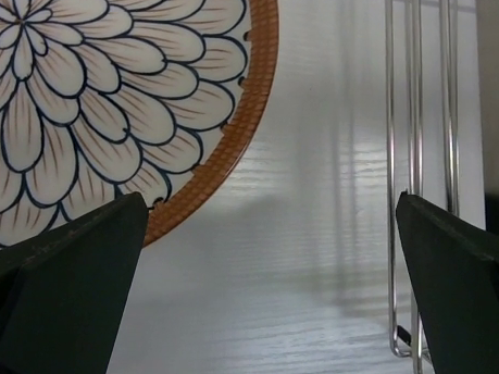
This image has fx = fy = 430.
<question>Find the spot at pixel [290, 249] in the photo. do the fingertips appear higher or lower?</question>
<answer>The fingertips are higher in the photo.</answer>
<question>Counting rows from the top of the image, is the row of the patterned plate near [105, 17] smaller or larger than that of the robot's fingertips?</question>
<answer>The row number is smaller for the patterned plate near [105, 17].</answer>
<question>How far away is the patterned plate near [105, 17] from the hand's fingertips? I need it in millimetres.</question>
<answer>I'd put it at 112 mm.</answer>
